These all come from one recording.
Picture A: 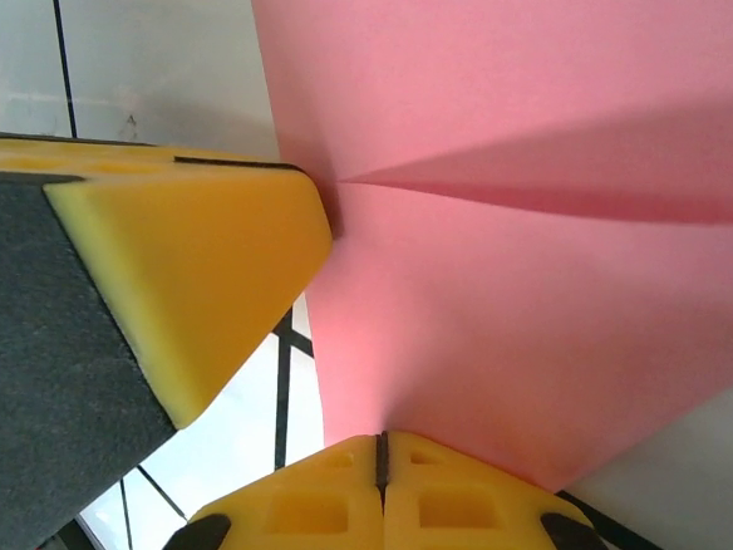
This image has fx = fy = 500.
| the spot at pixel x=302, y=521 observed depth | 0.071 meters. |
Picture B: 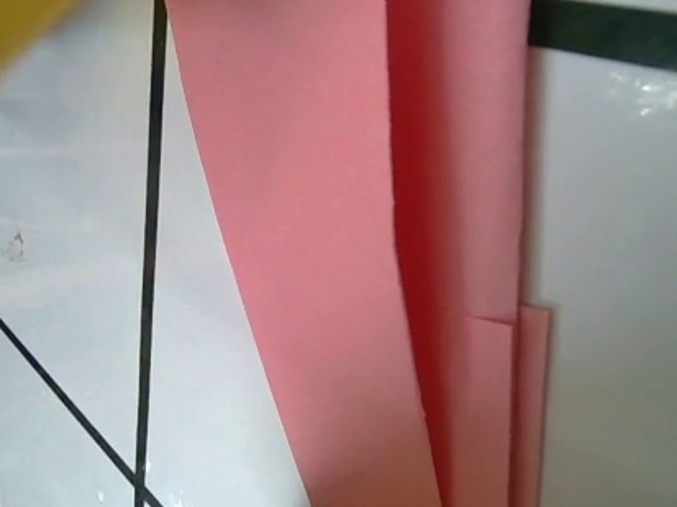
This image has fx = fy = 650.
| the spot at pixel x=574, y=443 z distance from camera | 0.062 meters. |
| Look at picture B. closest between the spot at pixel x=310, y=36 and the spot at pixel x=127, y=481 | The spot at pixel x=310, y=36. |
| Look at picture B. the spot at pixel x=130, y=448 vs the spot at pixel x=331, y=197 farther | The spot at pixel x=130, y=448. |
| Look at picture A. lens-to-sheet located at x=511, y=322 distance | 0.071 meters. |
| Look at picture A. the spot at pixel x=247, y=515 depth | 0.063 meters. |
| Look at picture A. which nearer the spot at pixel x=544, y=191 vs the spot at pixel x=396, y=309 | The spot at pixel x=544, y=191. |
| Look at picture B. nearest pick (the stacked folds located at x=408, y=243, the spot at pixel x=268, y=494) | The stacked folds located at x=408, y=243. |
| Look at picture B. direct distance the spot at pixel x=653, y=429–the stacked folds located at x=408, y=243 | 0.029 meters. |
